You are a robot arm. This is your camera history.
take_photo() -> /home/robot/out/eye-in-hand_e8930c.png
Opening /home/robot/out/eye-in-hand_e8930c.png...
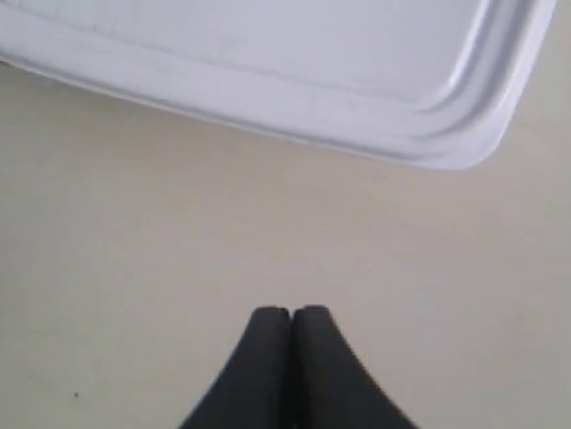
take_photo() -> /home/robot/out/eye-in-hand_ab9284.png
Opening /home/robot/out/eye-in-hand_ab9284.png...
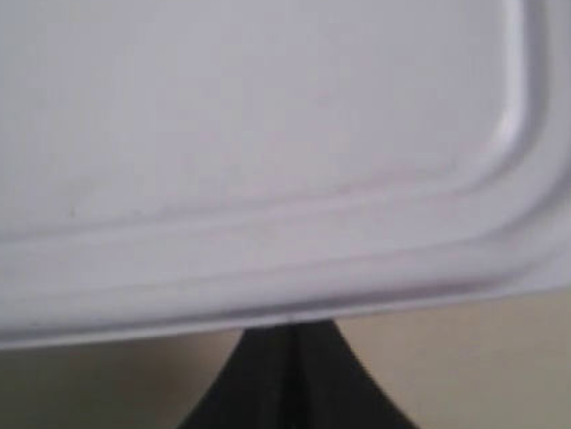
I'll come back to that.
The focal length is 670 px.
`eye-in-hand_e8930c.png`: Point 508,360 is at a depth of 23.4 centimeters.
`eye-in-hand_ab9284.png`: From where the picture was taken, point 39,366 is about 17.9 centimeters away.
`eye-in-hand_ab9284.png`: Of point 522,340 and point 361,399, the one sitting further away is point 522,340.
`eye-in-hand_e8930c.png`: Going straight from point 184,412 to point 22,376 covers 7.6 centimeters.
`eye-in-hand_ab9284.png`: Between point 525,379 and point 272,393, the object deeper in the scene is point 525,379.
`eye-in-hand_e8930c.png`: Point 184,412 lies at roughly 26.9 centimeters from the camera.
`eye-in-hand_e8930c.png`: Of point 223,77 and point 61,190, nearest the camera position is point 223,77.
